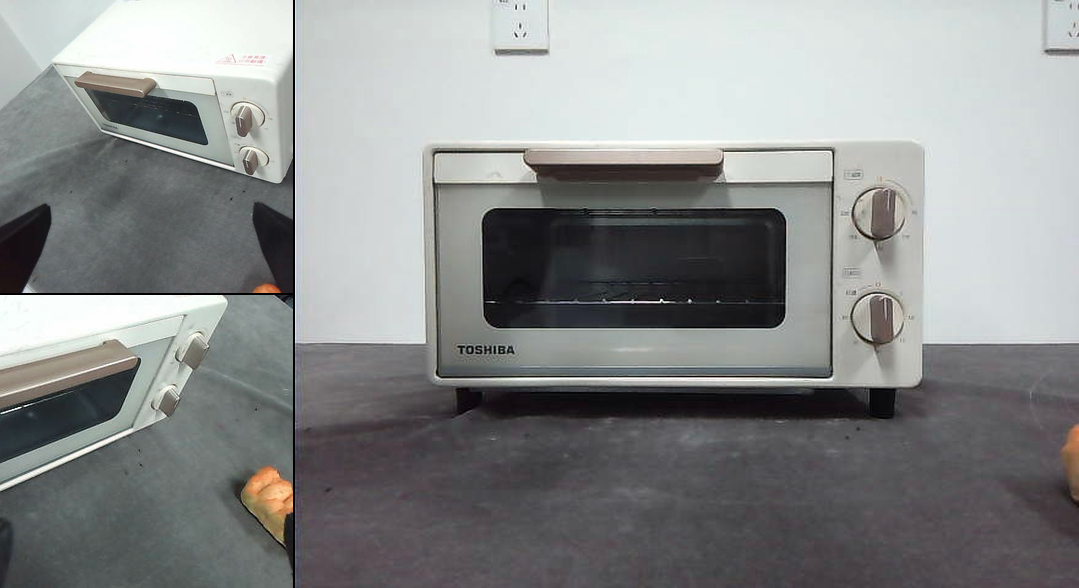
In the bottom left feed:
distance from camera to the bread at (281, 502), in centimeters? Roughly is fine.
50cm
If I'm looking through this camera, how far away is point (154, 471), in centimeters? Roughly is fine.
52cm
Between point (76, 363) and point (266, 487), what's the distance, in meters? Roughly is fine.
0.31m
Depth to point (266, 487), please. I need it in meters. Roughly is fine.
0.51m
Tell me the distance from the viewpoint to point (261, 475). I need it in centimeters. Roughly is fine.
52cm
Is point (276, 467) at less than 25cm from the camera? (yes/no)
no
